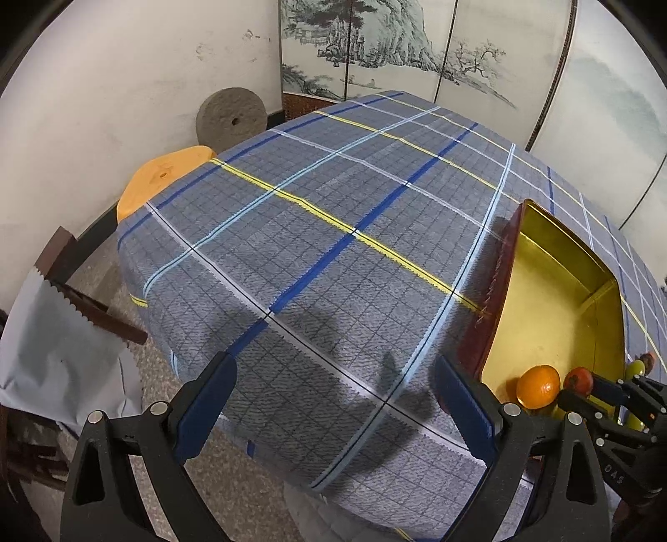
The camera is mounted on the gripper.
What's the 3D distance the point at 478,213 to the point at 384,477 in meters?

0.283 m.

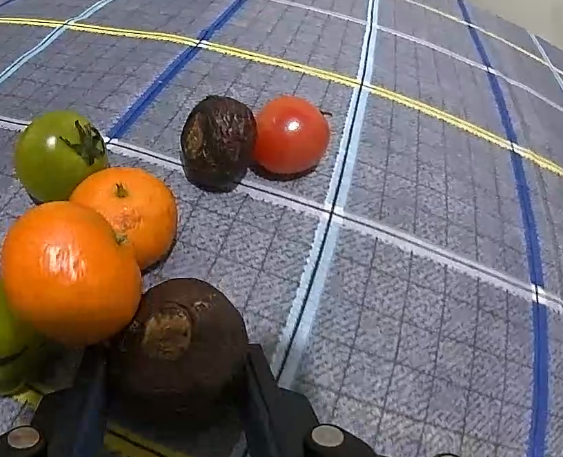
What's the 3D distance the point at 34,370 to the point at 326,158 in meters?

0.148 m.

